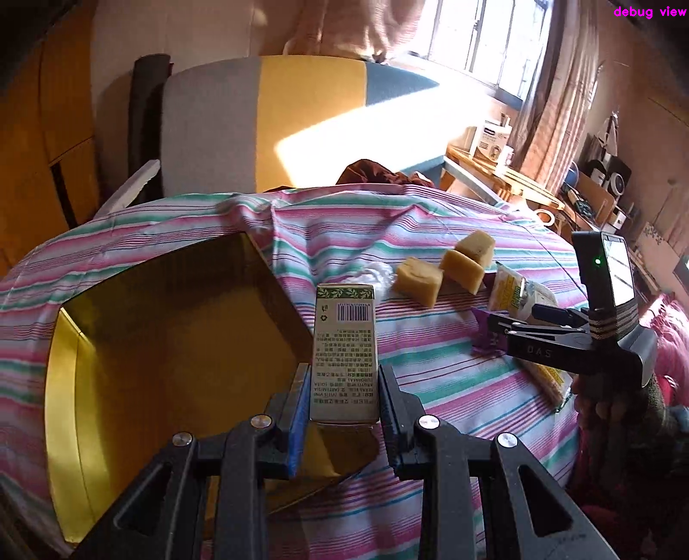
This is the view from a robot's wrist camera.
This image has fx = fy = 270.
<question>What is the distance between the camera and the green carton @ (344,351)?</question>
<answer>About 11.4 cm</answer>
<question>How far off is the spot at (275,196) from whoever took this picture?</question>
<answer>About 50.2 cm</answer>
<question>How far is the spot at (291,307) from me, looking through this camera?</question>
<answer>About 22.7 cm</answer>
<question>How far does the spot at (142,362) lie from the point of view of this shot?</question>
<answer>About 21.5 cm</answer>
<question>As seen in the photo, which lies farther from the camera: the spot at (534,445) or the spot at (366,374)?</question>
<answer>The spot at (534,445)</answer>
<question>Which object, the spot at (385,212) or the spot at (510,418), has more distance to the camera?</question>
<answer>The spot at (385,212)</answer>
